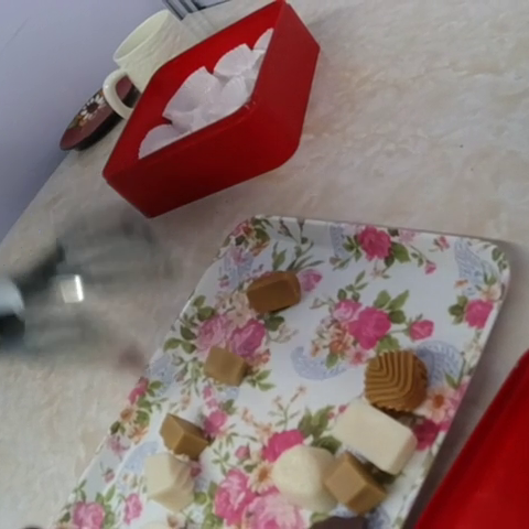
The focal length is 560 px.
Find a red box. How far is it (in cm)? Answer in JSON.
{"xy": [248, 143], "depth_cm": 43.1}
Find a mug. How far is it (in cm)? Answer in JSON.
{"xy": [160, 39], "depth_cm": 61.2}
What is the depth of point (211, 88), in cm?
56.1
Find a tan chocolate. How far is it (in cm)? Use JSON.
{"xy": [184, 438], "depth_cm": 30.1}
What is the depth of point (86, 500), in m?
0.337
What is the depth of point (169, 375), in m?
0.368
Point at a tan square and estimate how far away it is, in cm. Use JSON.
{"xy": [226, 366], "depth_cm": 31.5}
